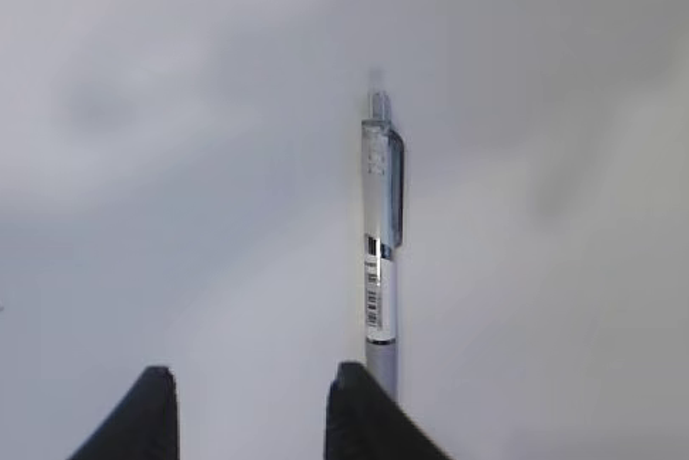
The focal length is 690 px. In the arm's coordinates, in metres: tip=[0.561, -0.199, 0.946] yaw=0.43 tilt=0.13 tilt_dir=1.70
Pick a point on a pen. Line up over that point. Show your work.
Pen: at (382, 257)
Spot straight below the gripper: (226, 188)
Offset right in the image: about 0.059 m
Offset up in the image: about -0.025 m
Image right, in the arm's axes = (cos(yaw), sin(yaw)) = (cos(0.43), sin(0.43)) = (0.909, 0.417)
Image up, in the arm's axes = (-sin(yaw), cos(yaw)) = (-0.417, 0.909)
Move = offset right * image right + offset up * image up = 0.059 * (0.909, 0.417) + (-0.025) * (-0.417, 0.909) = (0.064, 0.002) m
Target = tip + move = (0.561, -0.199) + (0.064, 0.002) = (0.625, -0.197) m
Length of the move = sqrt(0.064^2 + 0.002^2) = 0.064 m
Already lined up (within 0.02 m)? 0.064 >= 0.02, so no
